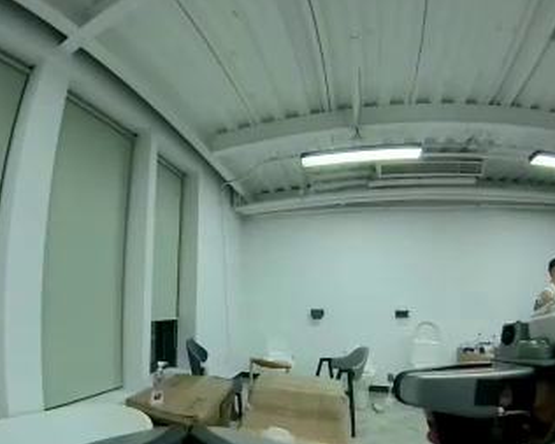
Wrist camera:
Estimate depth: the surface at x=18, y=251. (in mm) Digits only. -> 877
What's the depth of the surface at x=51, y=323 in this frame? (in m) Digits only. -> 1.103
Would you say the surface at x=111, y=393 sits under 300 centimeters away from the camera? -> Yes
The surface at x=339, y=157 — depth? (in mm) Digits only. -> 2872
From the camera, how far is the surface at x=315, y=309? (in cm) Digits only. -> 375.1
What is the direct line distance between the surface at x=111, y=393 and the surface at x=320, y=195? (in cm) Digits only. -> 330.8
